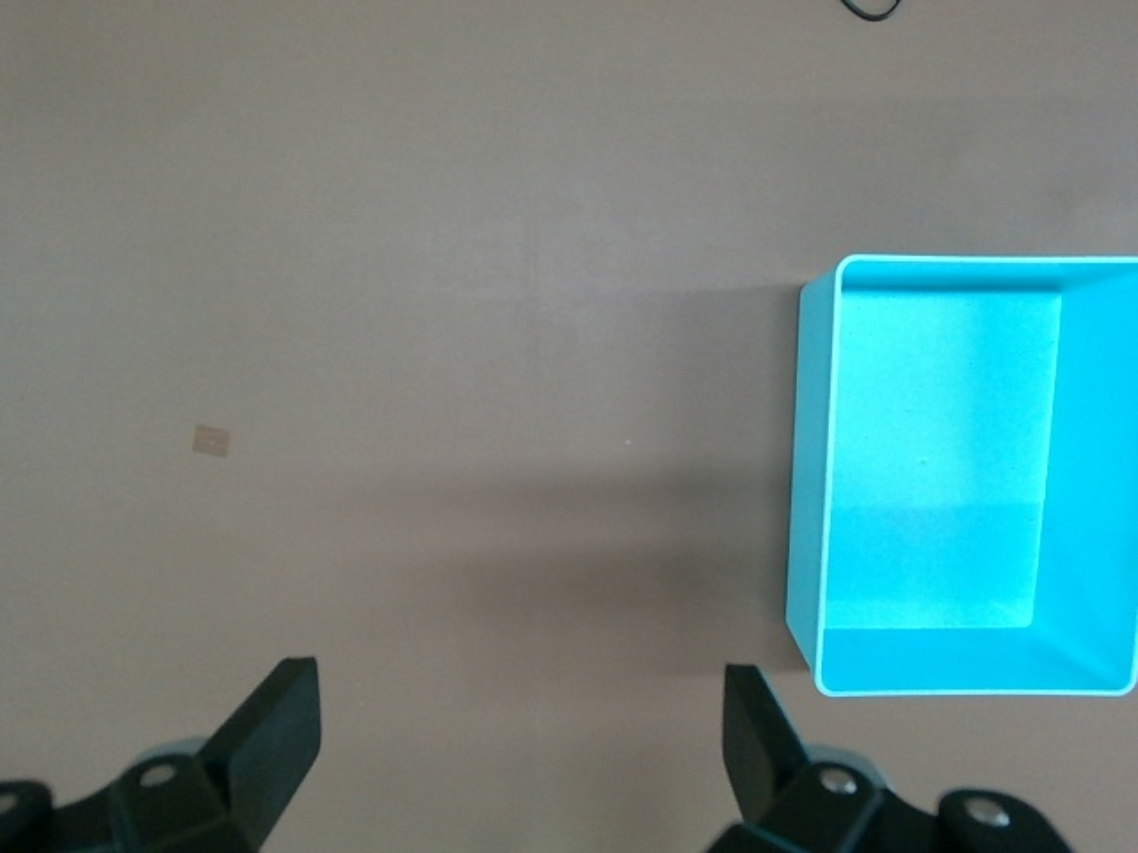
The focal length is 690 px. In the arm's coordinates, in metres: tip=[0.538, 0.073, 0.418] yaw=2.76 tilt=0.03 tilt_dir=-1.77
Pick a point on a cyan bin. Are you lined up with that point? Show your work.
Cyan bin: pixel (809, 534)
Where the gripper would land: (559, 457)
Gap right in the picture ≈ 0.194 m
Gap up in the picture ≈ -0.056 m
Picture right, in the arm's axes = (cos(yaw), sin(yaw)) = (cos(2.76), sin(2.76)) = (-0.928, 0.372)
Picture up, in the arm's axes = (-sin(yaw), cos(yaw)) = (-0.372, -0.928)
Move = gap right · picture right + gap up · picture up = 0.194 · (-0.928, 0.372) + (-0.056) · (-0.372, -0.928) = (-0.159, 0.124) m
Goal = tip + move = (0.538, 0.073) + (-0.159, 0.124) = (0.379, 0.197) m
Distance to move = √((-0.159)² + 0.124²) = 0.202 m
Lined up (within 0.02 m)? 0.202 ≥ 0.02, so no
